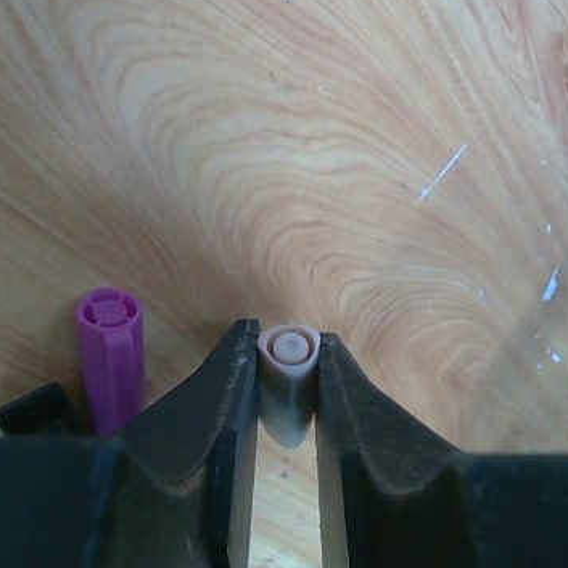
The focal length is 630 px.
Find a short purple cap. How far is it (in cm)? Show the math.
Pixel: (110, 316)
Endpoints: (82, 362), (143, 360)
Size in the image = √((143 - 82)² + (362 - 360)²) = 61 px
True size ≈ 1.1 cm
Depth = focal length × true size / size in the image = 630 × 1.1 / 61 = 11.4 cm
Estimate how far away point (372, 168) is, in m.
0.161
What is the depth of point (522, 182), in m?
0.206
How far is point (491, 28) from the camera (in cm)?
17.1
